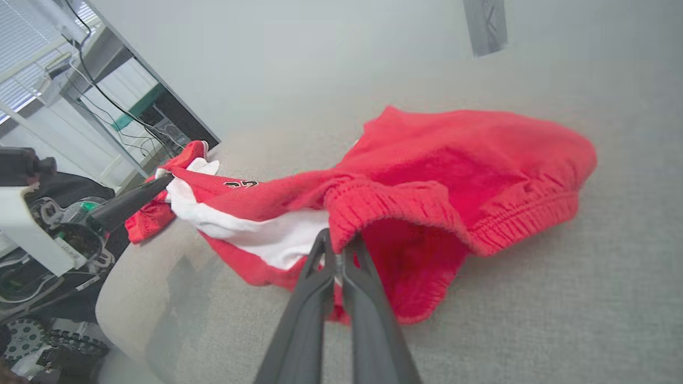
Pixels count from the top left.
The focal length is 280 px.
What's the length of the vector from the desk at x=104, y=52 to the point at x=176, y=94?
~12.4 in.

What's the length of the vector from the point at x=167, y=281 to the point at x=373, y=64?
~25.5 in.

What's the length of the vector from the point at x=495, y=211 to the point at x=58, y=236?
~14.6 in.

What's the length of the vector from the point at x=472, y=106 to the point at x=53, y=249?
~17.6 in.

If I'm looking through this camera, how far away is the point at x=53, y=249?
~9.4 in.

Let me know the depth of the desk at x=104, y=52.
~38.0 in.

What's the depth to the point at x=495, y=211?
~6.4 in.

